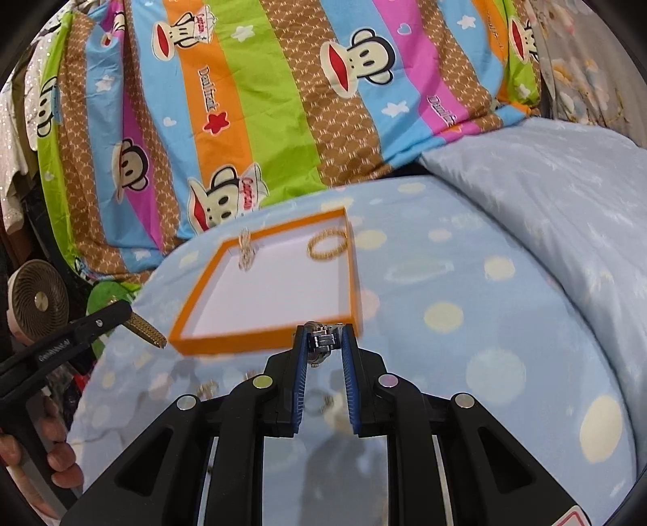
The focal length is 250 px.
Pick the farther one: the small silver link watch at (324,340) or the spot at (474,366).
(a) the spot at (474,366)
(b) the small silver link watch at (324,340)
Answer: (a)
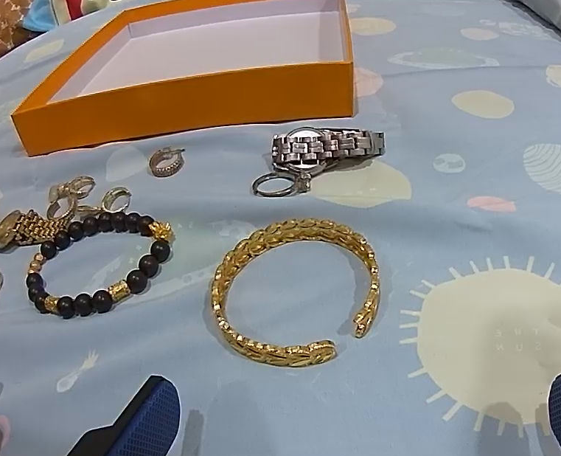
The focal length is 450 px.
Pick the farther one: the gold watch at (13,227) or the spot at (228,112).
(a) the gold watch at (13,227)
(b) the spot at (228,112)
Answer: (b)
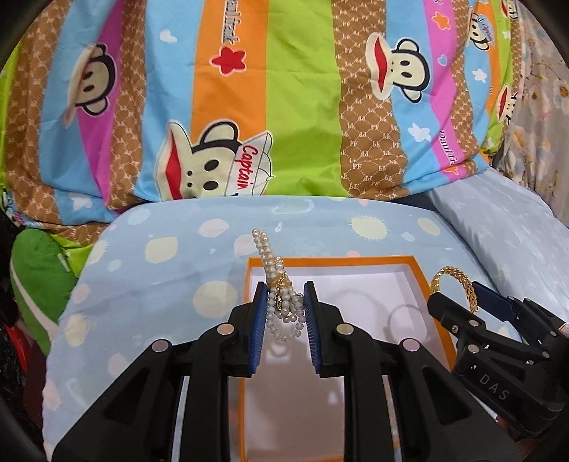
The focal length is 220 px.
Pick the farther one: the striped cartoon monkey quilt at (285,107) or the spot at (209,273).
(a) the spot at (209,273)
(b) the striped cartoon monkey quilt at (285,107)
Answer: (b)
